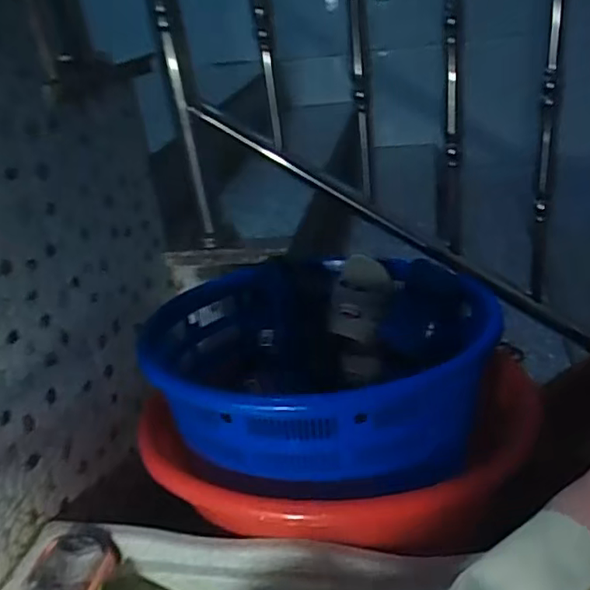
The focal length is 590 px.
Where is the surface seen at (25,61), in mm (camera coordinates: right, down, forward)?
(-302, -262, 678)

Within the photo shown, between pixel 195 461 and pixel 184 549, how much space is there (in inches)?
4.09

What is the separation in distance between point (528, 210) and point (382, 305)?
0.754 metres

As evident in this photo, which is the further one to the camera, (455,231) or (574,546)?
(455,231)

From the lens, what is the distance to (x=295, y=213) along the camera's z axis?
3.755ft

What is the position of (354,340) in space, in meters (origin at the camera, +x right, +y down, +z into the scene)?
(0.092, 0.069, 0.907)

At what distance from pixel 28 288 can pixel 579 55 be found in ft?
3.039

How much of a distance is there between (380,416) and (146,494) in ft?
1.374

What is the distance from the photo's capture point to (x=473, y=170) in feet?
4.587

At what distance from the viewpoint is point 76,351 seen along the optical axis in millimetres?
774

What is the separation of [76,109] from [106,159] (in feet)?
0.339

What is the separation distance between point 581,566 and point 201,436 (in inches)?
16.71

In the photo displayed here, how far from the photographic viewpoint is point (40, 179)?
0.712 metres

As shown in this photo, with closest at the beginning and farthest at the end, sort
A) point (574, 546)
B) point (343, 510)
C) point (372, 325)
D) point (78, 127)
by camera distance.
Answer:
point (574, 546) < point (343, 510) < point (78, 127) < point (372, 325)

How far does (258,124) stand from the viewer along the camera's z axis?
1447 mm

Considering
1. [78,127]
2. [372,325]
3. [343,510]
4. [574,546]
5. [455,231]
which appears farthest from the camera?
[455,231]

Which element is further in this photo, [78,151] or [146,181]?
[146,181]

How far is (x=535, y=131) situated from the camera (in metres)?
1.367

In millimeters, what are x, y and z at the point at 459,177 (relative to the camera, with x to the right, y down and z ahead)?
(385, -275, 1393)

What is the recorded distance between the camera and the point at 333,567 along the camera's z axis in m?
0.631

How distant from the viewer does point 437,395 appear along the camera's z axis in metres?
0.623

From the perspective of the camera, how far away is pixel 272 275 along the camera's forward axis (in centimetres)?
97.8
